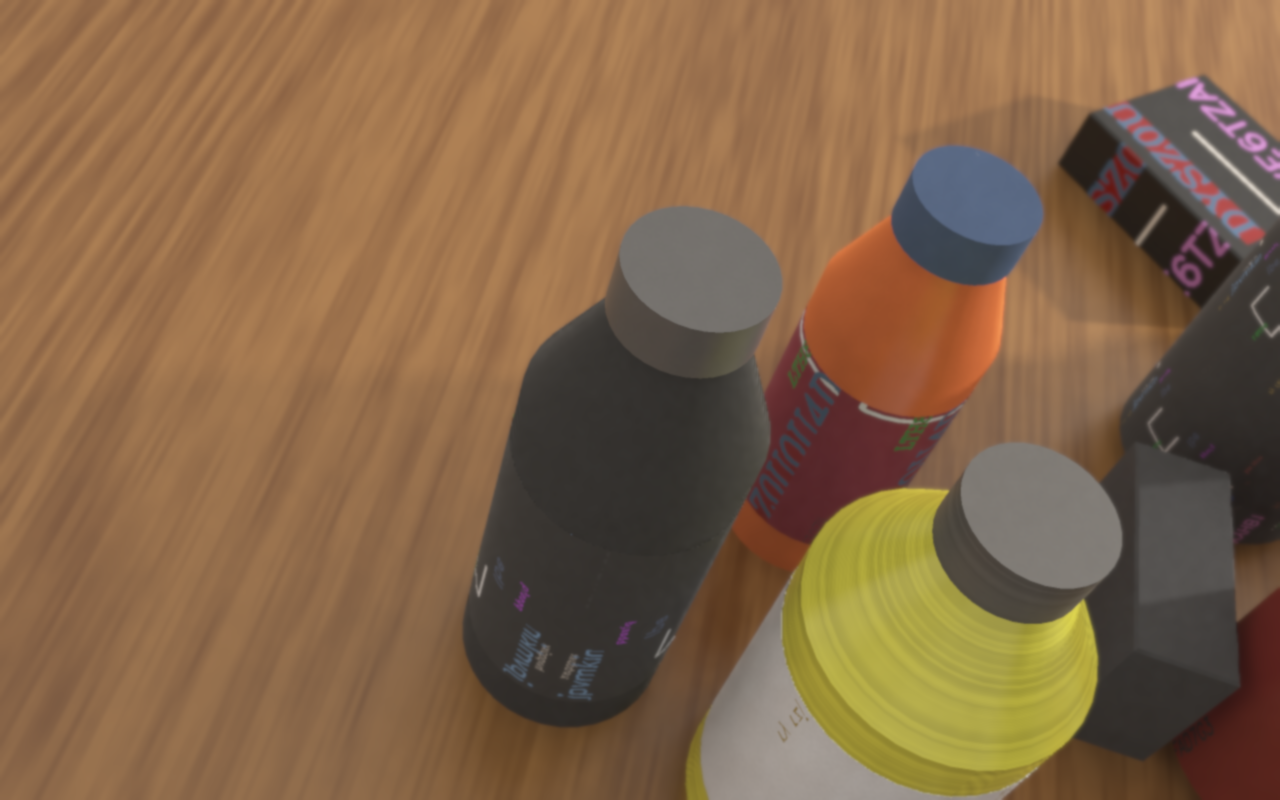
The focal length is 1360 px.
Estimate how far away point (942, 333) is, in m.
0.305
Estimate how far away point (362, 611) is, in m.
0.343
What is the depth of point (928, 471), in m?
0.412
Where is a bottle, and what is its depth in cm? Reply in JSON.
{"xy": [889, 347], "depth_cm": 30.9}
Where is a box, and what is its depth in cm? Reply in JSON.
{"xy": [1181, 179], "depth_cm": 48.3}
